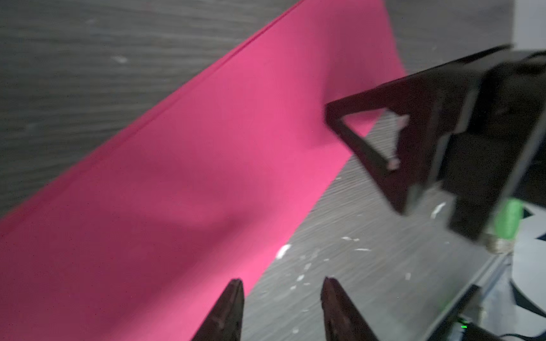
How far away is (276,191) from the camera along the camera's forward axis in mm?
139

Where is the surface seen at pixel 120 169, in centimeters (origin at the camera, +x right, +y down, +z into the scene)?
(-6.7, 0.0, 9.6)

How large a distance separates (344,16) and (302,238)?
0.508 feet

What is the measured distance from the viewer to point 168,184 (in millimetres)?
107

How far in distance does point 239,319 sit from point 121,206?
7.0 cm

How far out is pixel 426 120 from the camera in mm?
85

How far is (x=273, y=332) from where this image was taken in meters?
0.15

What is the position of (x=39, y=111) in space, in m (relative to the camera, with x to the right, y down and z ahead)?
(-0.087, -0.021, 0.083)

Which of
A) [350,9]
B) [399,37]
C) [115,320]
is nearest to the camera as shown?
[115,320]

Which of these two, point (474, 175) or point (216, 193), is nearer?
point (474, 175)

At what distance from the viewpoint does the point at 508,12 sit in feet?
1.17

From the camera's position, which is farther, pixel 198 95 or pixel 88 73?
pixel 198 95

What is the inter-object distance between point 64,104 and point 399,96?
0.460 ft

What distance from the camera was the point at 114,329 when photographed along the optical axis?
3.93 inches

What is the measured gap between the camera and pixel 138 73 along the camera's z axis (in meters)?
0.10

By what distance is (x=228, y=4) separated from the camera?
4.51 inches

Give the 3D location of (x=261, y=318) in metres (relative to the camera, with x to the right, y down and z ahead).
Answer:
(-0.007, 0.093, 0.142)

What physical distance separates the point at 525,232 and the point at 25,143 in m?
0.78

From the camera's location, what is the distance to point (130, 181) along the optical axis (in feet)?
0.32

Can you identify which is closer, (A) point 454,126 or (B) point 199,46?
(A) point 454,126

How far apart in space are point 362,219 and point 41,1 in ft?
0.72

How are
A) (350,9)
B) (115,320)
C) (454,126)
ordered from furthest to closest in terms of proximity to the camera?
(350,9) > (115,320) > (454,126)

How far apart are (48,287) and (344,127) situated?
15.9 cm
